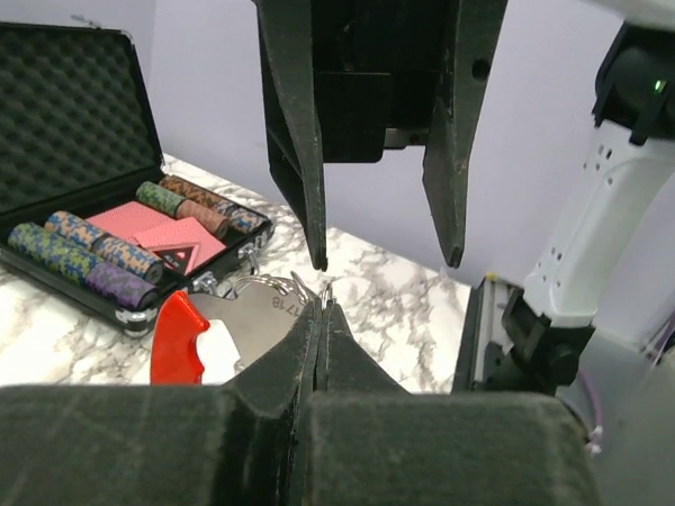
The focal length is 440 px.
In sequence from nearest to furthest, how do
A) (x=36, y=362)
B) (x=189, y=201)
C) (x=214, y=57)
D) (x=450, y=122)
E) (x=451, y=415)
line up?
(x=451, y=415) → (x=450, y=122) → (x=36, y=362) → (x=189, y=201) → (x=214, y=57)

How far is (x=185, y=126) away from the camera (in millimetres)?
881

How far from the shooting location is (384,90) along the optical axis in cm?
21.0

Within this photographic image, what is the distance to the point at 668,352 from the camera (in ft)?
2.339

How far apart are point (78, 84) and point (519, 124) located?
0.634 metres

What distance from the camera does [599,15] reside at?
588 millimetres

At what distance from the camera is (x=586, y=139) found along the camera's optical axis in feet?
2.160

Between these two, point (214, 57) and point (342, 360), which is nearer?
point (342, 360)

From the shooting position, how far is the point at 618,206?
14.78 inches

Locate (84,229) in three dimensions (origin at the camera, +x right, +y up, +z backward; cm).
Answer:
(-29.4, 2.7, -51.3)

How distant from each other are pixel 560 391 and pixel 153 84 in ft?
2.907

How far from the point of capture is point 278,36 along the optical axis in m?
0.172

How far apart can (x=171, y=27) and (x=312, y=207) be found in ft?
2.618

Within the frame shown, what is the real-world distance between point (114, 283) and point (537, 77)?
24.84 inches

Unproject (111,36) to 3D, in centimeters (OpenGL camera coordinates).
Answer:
(-31.5, 30.2, -61.7)

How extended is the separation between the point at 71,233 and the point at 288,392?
0.528 m

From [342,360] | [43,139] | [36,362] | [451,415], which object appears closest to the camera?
[451,415]

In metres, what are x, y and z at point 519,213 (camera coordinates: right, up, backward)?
(0.307, 0.067, -0.739)

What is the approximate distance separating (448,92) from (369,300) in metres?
0.473

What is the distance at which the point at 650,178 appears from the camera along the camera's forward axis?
1.177 ft

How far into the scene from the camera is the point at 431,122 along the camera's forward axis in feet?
0.690

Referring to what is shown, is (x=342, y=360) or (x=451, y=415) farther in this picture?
(x=342, y=360)

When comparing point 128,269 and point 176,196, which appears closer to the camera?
point 128,269
